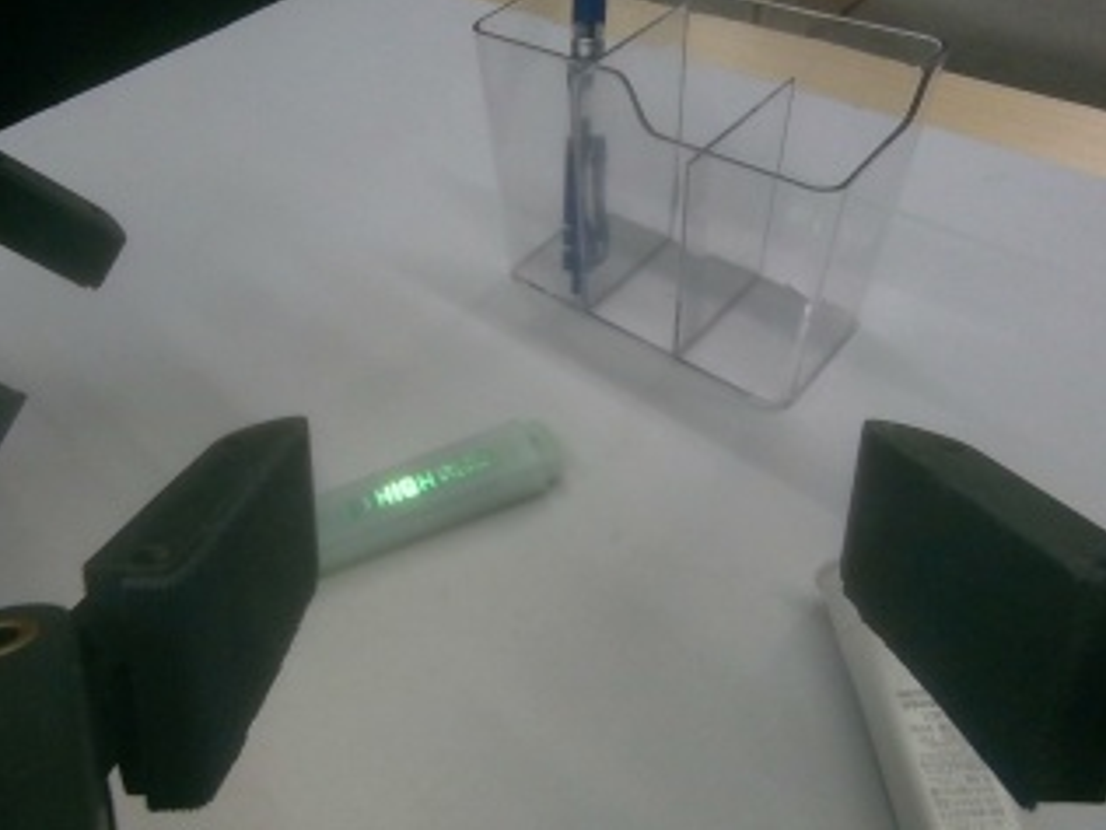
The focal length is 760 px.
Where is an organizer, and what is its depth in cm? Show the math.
Location: (771, 145)
Edges: (488, 102), (884, 232)
Size in the image = sqrt((884 - 488)^2 + (232 - 102)^2) = 417 px
Physical size: about 13.3 cm
Depth = focal length * physical size / size in the image = 760 * 13.3 / 417 = 24.2 cm
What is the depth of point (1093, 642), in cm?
6.5
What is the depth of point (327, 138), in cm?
40.8
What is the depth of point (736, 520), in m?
0.231
